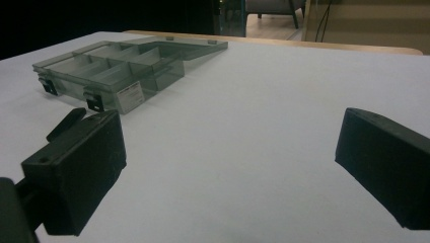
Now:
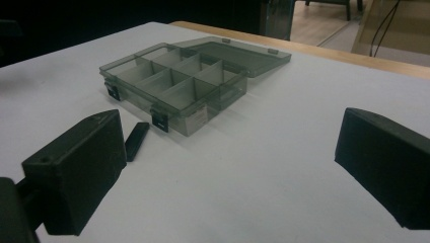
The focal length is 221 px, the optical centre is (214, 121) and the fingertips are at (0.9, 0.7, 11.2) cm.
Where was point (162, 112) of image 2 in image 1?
[95, 93]
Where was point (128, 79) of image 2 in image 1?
[62, 70]
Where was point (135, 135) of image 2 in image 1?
[70, 119]
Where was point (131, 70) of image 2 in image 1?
[67, 64]
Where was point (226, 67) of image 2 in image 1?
[165, 56]
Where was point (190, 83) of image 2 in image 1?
[125, 68]
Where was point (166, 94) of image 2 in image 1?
[100, 78]
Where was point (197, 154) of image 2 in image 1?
[131, 126]
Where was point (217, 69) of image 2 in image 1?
[154, 56]
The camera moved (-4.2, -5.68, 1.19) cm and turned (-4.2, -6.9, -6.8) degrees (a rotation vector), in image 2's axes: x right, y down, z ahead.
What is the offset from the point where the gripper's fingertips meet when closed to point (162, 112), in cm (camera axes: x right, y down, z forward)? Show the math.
In image 1: (95, 93)
Lens distortion: small
Without the rotation = (95, 93) rotated by (4.2, 6.9, 6.8) degrees = (131, 66)
Disparity in y = 66 - 112 = -46 px
Pixels from centre = 66 - 121 = -55 px
Depth = (focal length * move down - pixels from centre * move ahead) / disparity = (221 * (-5.68) - (-55) * 1.19) / (-46) = (-1255.28 - (-65.45)) / (-46) = -1189.83 / (-46) = 25.9 cm
Right of the camera = (x - centre x) * depth / focal length = (162 - 214) * 25.9 / 221 = -6.1 cm
Down from the camera = (y - centre y) * depth / focal length = (112 - 121) * 25.9 / 221 = -1.1 cm
Offset = (right, down, depth) - fingertips = (-6.1, -1.1, 25.9) - (0.9, 0.7, 11.2) = (-7.0, -1.8, 14.7) cm
Would closing now pinch that exact spot? no
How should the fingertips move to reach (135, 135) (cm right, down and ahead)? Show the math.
In image 1: (70, 119)
Lens distortion: small
Without the rotation = (70, 119) rotated by (4.2, 6.9, 6.8) degrees = (107, 89)
Disparity in y = 89 - 135 = -46 px
Pixels from centre = 89 - 121 = -32 px
Depth = (focal length * move down - pixels from centre * move ahead) / disparity = (221 * (-5.68) - (-32) * 1.19) / (-46) = (-1255.28 - (-38.08)) / (-46) = -1217.2 / (-46) = 26.5 cm
Right of the camera = (x - centre x) * depth / focal length = (135 - 214) * 26.5 / 221 = -9.5 cm
Down from the camera = (y - centre y) * depth / focal length = (135 - 121) * 26.5 / 221 = 1.7 cm
Offset = (right, down, depth) - fingertips = (-9.5, 1.7, 26.5) - (0.9, 0.7, 11.2) = (-10.4, 1.0, 15.3) cm
Would closing now pinch that exact spot? no
